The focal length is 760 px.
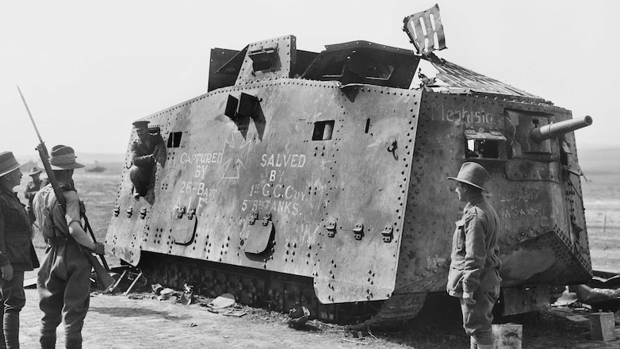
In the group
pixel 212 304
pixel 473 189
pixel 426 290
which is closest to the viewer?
pixel 473 189

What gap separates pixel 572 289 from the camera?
11.2 m

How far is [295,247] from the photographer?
8.86 metres

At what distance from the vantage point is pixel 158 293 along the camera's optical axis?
38.1ft

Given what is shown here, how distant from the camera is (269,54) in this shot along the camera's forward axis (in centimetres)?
1015

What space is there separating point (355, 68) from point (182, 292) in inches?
174

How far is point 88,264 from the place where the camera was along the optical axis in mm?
6432

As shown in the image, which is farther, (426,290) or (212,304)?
(212,304)

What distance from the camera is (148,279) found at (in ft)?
40.3

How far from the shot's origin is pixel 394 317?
8.10m

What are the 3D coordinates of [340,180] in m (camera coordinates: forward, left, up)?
(8.57, -0.34, -0.07)

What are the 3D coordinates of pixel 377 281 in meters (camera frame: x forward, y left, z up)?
(7.75, -0.69, -1.10)

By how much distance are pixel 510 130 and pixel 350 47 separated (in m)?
2.17

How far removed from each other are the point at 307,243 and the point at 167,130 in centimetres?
420

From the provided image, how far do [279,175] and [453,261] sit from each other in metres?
3.29

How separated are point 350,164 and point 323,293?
1.47 metres

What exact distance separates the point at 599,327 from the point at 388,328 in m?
2.50

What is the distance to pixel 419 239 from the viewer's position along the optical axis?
7797mm

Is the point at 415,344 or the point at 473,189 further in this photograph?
the point at 415,344

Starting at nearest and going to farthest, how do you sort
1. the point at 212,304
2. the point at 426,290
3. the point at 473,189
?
the point at 473,189 < the point at 426,290 < the point at 212,304

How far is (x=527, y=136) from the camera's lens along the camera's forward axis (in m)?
8.56

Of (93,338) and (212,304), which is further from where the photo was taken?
(212,304)

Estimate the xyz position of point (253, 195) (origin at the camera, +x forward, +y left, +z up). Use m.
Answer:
(9.76, 0.73, -0.27)
